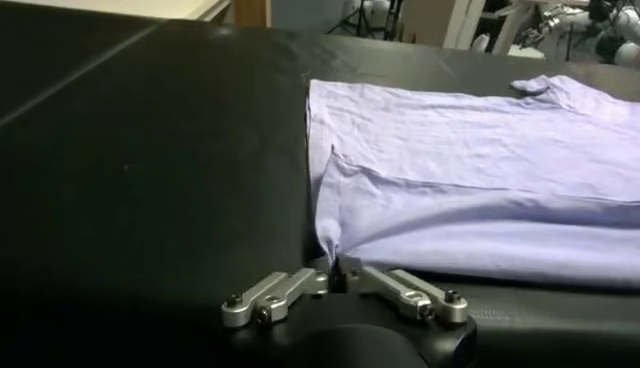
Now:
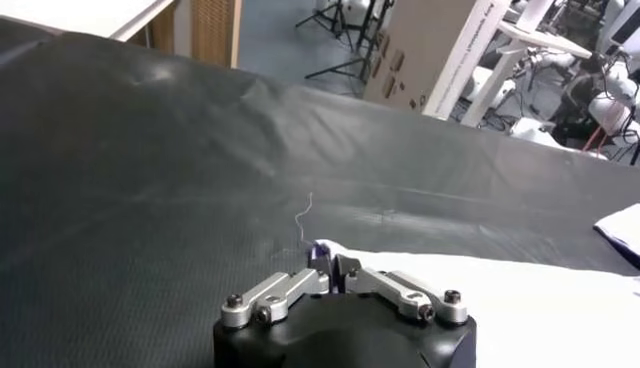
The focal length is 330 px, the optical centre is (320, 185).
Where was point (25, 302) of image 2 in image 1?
[186, 97]
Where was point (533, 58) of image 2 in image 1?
[550, 22]
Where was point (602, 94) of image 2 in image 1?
[625, 44]
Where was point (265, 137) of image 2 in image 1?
[286, 54]
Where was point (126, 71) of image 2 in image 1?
[206, 32]
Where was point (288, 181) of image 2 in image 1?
[299, 68]
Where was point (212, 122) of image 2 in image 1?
[256, 49]
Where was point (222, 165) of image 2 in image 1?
[263, 63]
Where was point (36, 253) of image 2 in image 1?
[185, 86]
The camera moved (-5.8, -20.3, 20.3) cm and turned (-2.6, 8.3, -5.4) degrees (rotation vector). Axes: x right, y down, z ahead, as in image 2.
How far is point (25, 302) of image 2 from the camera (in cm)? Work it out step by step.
Match in image 1: (186, 97)
Lens distortion: small
Without the rotation = (186, 97) rotated by (2.6, -8.3, 5.4) degrees = (135, 58)
Parallax in y = 58 - 302 = -244 px
Pixels from centre = 58 - 185 = -127 px
Depth = (focal length * move down - pixels from centre * move ahead) / parallax = (330 * (-20.3) - (-127) * 20.3) / (-244) = (-6699 - (-2578.1)) / (-244) = -4120.9 / (-244) = 16.9 cm
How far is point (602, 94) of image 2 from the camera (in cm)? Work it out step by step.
Match in image 1: (625, 44)
Lens distortion: small
Without the rotation = (625, 44) rotated by (2.6, -8.3, 5.4) degrees = (561, 68)
Parallax in x = 561 - 602 = -41 px
Pixels from centre = 561 - 320 = 241 px
Depth = (focal length * move right - pixels from centre * move ahead) / parallax = (330 * (-5.8) - 241 * 20.3) / (-41) = (-1914 - 4892.3) / (-41) = -6806.3 / (-41) = 166.0 cm
